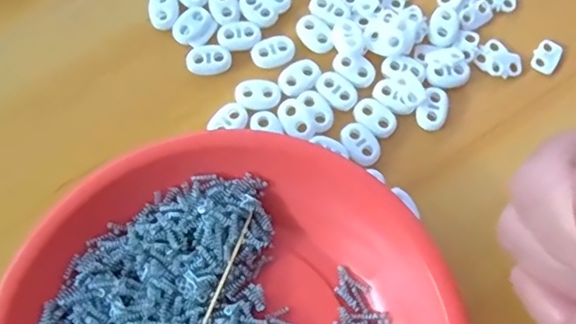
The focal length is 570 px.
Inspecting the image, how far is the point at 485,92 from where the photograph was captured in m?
0.293

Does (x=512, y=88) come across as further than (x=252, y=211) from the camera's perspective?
Yes

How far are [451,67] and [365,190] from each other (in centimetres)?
8.4

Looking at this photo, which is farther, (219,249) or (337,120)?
(337,120)

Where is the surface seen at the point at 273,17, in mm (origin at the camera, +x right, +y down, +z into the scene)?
(-8, -75, 298)

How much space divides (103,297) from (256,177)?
8.4 centimetres

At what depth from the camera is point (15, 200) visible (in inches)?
10.53

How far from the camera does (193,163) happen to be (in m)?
0.258

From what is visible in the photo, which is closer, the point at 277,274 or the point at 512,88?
the point at 277,274

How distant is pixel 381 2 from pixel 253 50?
0.239ft

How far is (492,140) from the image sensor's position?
0.286m

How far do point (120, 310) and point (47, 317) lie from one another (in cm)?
3.0

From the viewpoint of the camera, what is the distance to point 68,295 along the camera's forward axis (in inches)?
9.65

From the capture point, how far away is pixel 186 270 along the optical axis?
0.253m

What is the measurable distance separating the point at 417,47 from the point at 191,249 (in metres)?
0.154

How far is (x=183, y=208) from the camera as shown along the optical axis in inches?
10.17

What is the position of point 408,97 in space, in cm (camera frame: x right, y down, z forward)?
(5.9, -3.2, 28.3)

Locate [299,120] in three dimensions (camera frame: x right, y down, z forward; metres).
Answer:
(0.006, -0.021, 0.281)

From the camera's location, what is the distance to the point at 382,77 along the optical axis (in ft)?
0.954

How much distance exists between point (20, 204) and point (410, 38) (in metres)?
0.206

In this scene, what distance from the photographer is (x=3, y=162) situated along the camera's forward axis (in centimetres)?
27.4
